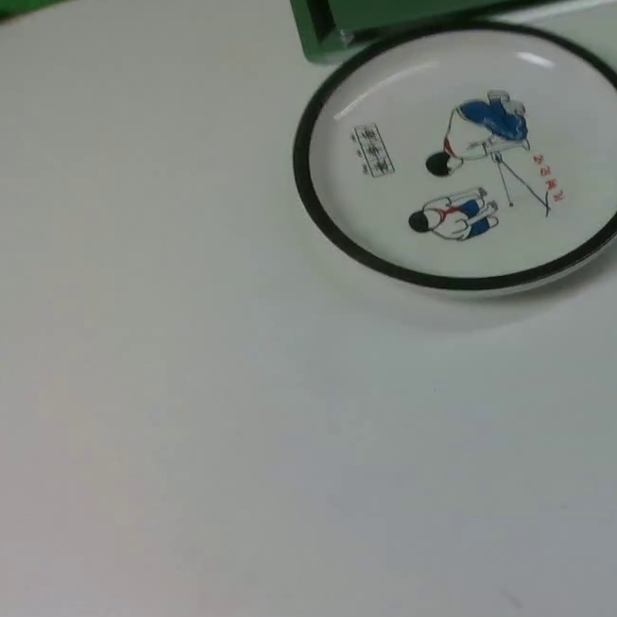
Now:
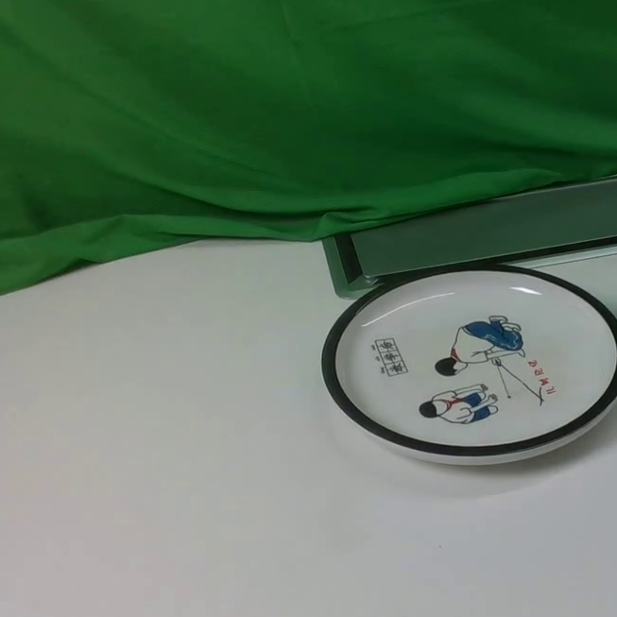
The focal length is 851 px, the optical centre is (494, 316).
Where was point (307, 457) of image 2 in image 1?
[285, 280]
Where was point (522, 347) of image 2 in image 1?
[527, 136]
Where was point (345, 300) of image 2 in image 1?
[316, 69]
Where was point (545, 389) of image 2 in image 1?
[553, 195]
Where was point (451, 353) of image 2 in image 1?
[444, 146]
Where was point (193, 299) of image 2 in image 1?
[136, 64]
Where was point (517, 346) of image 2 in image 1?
[520, 135]
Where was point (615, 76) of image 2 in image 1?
out of view
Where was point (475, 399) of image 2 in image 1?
[473, 207]
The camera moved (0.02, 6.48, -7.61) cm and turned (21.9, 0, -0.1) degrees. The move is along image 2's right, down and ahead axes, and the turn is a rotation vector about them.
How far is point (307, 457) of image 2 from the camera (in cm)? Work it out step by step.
Same point in image 1: (285, 280)
Lens distortion: small
Corrected for the turn = (285, 280) rotated by (-21.9, 0, 0.1) degrees = (272, 617)
Shift in y = 617 − 457 = 160 px
Pixels from centre = 617 − 316 = 301 px
Depth = (focal length × move down − pixels from centre × move ahead) ÷ shift = (851 × 6.48 − 301 × (-7.61)) ÷ 160 = (5514.48 − (-2290.61)) ÷ 160 = 7805.09 ÷ 160 = 48.8 cm
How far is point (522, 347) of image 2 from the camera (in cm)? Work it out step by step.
Same point in image 1: (527, 136)
Lens distortion: small
Corrected for the turn = (527, 136) rotated by (-21.9, 0, 0.1) degrees = (527, 465)
Shift in y = 465 − 347 = 118 px
Pixels from centre = 465 − 316 = 149 px
Depth = (focal length × move down − pixels from centre × move ahead) ÷ shift = (851 × 6.48 − 149 × (-7.61)) ÷ 118 = (5514.48 − (-1133.89)) ÷ 118 = 6648.37 ÷ 118 = 56.3 cm
